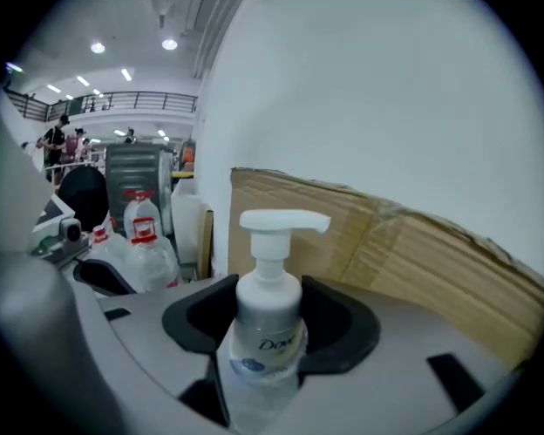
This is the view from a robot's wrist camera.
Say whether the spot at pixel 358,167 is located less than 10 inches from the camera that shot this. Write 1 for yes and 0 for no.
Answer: 1
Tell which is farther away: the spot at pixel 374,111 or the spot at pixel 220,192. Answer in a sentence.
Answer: Comparing the spot at pixel 374,111 with the spot at pixel 220,192, the object at greater depth is the spot at pixel 220,192.
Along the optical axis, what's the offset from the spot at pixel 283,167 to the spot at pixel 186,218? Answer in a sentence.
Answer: Relative to the spot at pixel 283,167, the spot at pixel 186,218 is further back by 23.5 inches.
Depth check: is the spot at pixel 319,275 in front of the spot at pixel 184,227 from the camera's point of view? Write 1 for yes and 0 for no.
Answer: 1
